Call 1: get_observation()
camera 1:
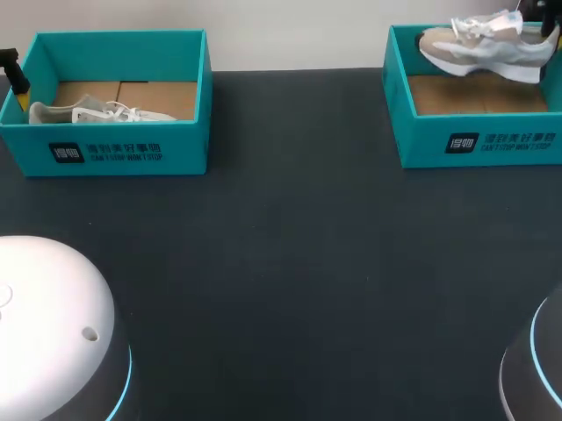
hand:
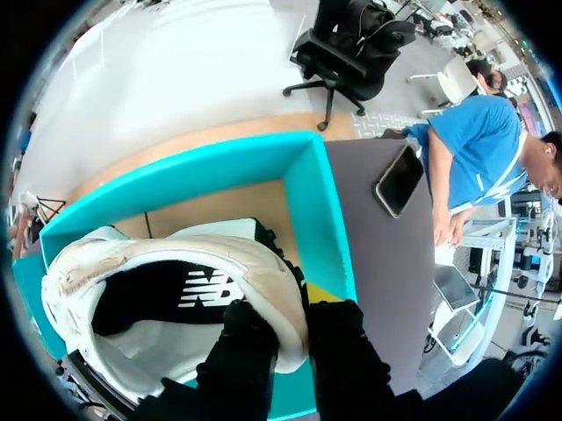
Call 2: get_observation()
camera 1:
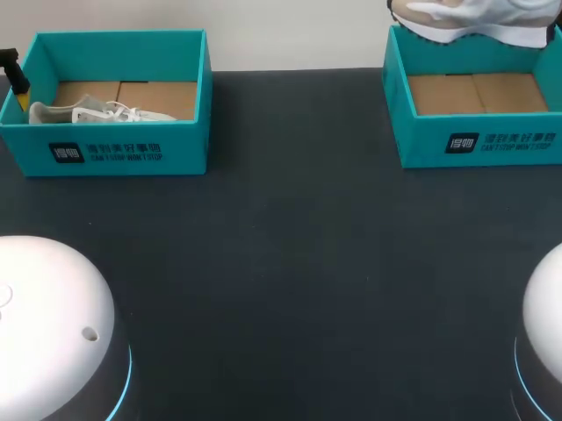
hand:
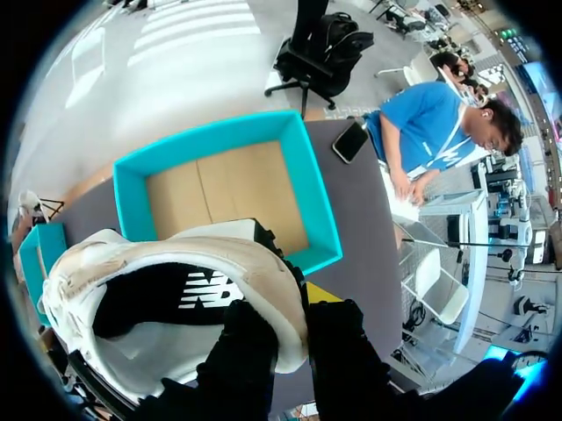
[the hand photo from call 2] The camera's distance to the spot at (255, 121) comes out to 30.5 centimeters.
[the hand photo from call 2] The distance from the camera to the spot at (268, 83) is 121.5 centimeters.
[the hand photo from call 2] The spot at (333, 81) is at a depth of 92.3 centimeters.
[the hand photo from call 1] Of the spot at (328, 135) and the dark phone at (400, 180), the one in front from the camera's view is the dark phone at (400, 180).
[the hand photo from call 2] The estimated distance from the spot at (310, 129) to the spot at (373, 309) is 60.8 centimeters.
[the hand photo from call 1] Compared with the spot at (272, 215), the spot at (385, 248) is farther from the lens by 5.0 centimeters.
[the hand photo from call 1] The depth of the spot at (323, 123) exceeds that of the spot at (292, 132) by 93.1 centimeters.
